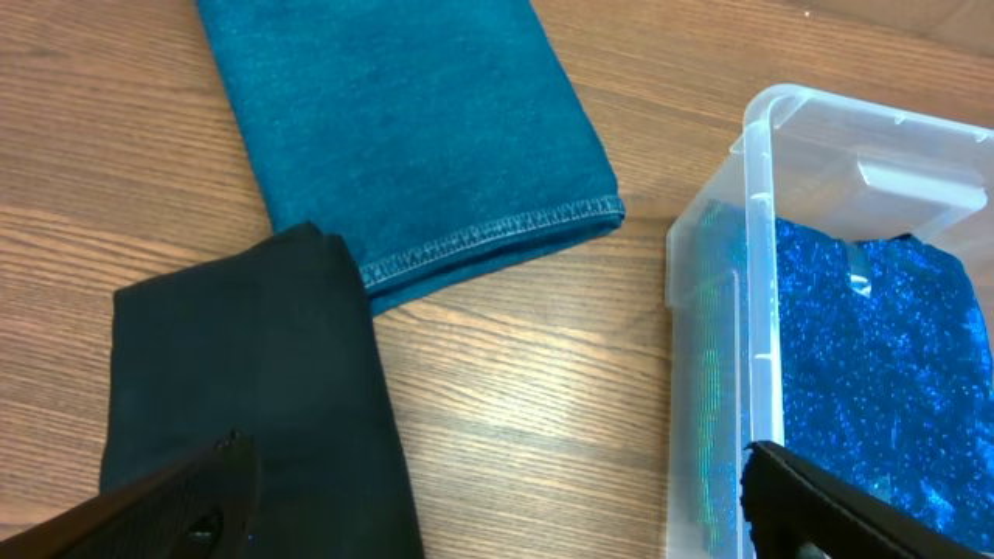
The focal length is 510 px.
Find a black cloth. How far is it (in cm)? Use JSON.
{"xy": [246, 356], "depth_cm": 26.0}
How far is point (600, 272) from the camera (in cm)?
36.8
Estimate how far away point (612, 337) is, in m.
0.353
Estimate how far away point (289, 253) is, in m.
0.266
